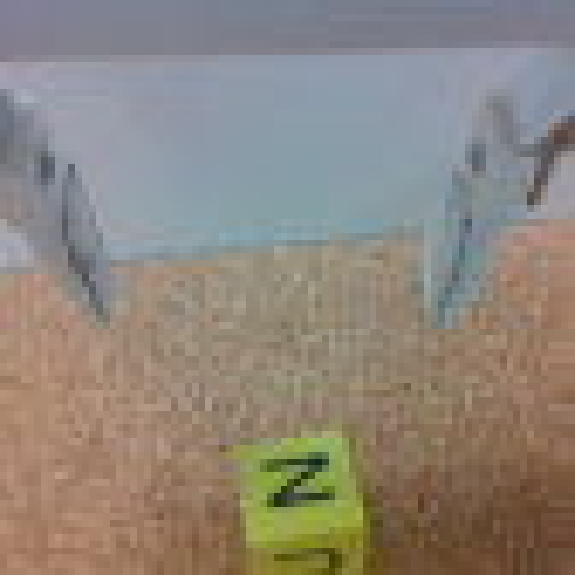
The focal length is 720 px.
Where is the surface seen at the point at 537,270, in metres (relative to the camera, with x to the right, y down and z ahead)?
(0.113, -0.008, 0.336)

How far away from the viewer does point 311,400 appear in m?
0.283

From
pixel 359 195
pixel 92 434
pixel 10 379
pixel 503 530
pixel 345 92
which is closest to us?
pixel 503 530

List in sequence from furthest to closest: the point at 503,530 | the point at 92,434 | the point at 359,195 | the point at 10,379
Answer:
the point at 359,195
the point at 10,379
the point at 92,434
the point at 503,530

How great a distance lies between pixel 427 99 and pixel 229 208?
104mm

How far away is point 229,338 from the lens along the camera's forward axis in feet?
1.015

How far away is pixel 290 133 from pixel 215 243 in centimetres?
6.6

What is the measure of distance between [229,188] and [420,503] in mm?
167

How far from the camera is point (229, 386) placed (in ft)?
0.948

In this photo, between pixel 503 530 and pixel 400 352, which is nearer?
pixel 503 530

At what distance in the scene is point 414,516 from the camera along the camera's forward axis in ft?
0.800

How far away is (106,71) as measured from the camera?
0.984 ft

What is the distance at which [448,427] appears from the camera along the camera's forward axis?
27.1cm

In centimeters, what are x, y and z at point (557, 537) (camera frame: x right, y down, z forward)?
(8.6, 8.1, 23.7)

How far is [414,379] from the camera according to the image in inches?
11.38

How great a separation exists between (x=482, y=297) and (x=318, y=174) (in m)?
0.094

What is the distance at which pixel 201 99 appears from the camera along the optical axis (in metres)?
0.311

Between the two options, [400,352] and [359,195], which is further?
[359,195]

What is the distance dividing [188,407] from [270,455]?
0.069m

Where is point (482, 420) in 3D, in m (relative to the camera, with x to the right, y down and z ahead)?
(0.071, 0.050, 0.273)

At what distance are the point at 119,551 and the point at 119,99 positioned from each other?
0.594ft

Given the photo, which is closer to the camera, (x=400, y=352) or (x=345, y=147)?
(x=400, y=352)

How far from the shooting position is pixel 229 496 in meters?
0.252
